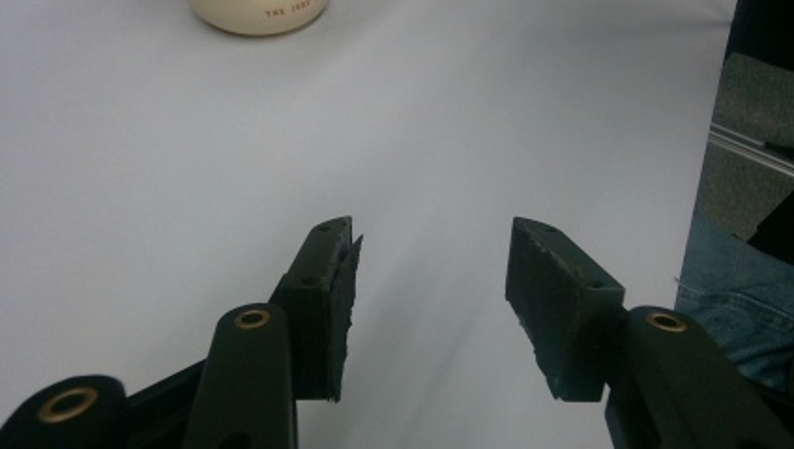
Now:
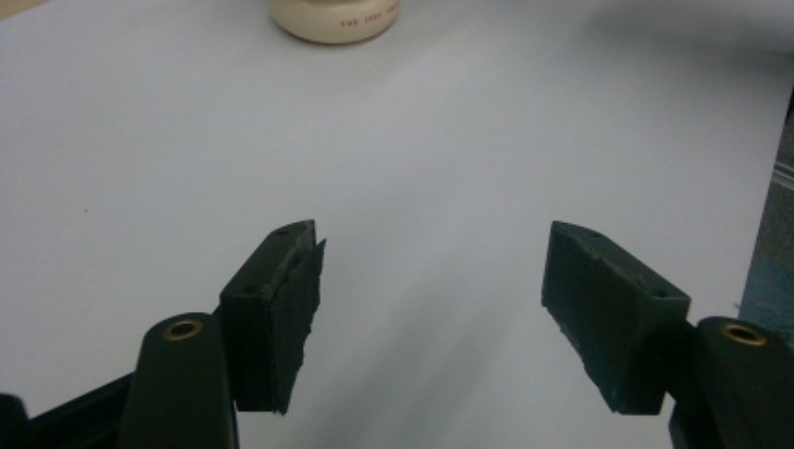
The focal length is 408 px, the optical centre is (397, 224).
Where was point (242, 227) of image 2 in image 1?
[172, 242]
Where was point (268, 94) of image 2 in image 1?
[194, 94]
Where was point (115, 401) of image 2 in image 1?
on the gripper
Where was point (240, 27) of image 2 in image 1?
[160, 21]
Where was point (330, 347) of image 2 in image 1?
hidden
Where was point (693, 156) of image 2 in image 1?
[633, 132]
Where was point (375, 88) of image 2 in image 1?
[309, 81]
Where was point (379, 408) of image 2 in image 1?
[325, 421]
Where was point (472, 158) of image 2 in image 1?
[413, 149]
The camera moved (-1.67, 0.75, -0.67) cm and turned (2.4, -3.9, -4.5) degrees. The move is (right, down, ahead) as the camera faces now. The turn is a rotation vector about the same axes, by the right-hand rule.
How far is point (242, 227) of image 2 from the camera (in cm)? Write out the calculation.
Match in image 1: (172, 242)
Lens distortion: small
Corrected for the turn = (172, 242) rotated by (-2.4, 3.9, 4.5) degrees = (205, 242)
Parallax in x = 205 − 242 = -37 px
Pixels from centre = 205 − 397 = -192 px
Depth = (focal length × move right − pixels from centre × move ahead) / parallax = (408 × (-1.67) − (-192) × (-0.67)) / (-37) = (-681.36 − 128.64) / (-37) = -810 / (-37) = 21.9 cm
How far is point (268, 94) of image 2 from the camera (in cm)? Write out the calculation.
Match in image 1: (194, 94)
Lens distortion: small
Corrected for the turn = (194, 94) rotated by (-2.4, 3.9, 4.5) degrees = (239, 102)
Parallax in x = 239 − 268 = -29 px
Pixels from centre = 239 − 397 = -158 px
Depth = (focal length × move right − pixels from centre × move ahead) / parallax = (408 × (-1.67) − (-158) × (-0.67)) / (-29) = (-681.36 − 105.86) / (-29) = -787.22 / (-29) = 27.1 cm
